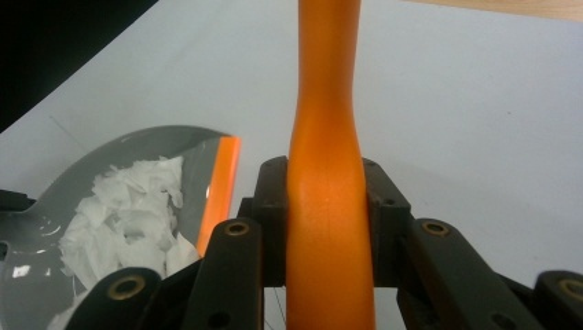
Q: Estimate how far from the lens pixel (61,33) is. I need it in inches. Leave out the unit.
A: 16.3
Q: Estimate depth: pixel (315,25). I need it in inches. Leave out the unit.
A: 3.5
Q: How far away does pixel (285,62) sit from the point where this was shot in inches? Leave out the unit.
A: 11.5
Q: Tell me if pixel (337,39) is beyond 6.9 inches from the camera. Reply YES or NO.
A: NO
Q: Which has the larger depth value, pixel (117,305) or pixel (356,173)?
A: pixel (356,173)
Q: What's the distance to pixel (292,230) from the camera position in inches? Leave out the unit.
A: 3.1
